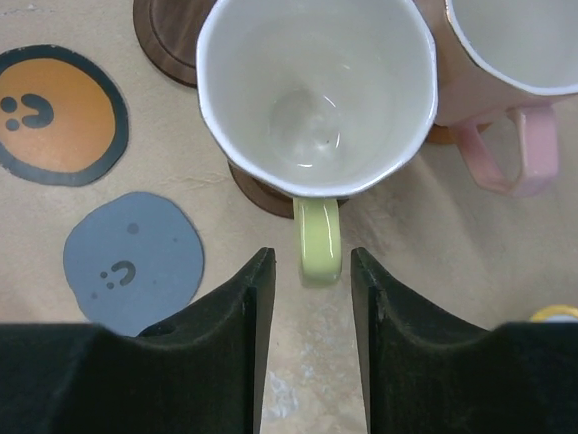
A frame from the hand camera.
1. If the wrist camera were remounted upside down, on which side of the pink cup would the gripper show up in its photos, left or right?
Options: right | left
right
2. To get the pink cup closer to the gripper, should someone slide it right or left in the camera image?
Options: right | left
left
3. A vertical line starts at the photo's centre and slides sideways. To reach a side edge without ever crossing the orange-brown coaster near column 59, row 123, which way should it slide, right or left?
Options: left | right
right
